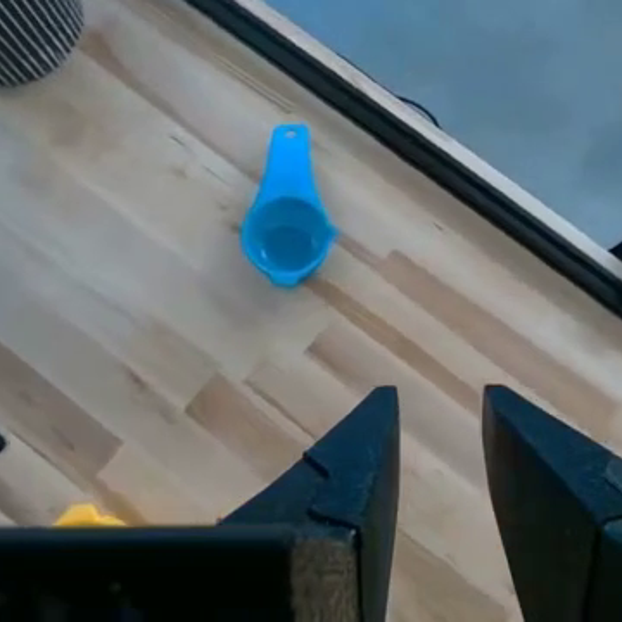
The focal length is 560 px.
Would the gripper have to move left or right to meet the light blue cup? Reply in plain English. Confirmed: left.
